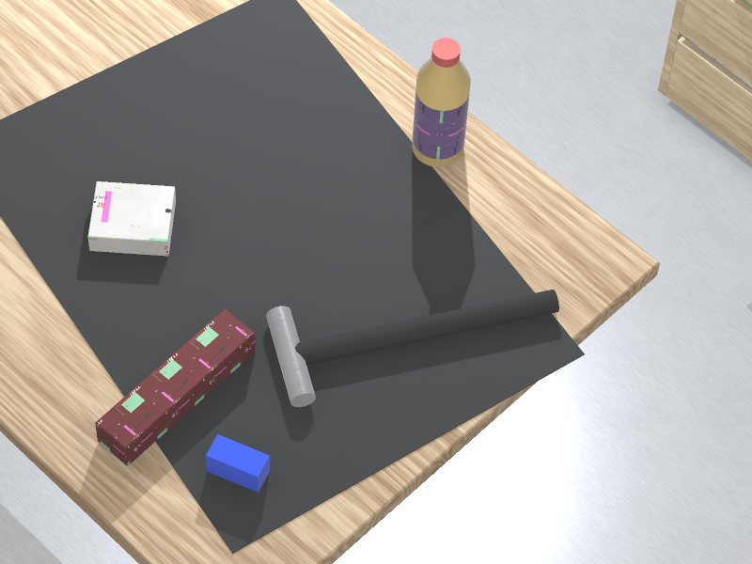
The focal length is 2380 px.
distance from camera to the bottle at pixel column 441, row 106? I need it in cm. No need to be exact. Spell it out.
two hundred fifty-six centimetres
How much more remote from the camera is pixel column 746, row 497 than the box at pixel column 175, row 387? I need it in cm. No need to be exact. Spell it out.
eighty-six centimetres
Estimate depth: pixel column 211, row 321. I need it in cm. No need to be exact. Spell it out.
two hundred forty-eight centimetres
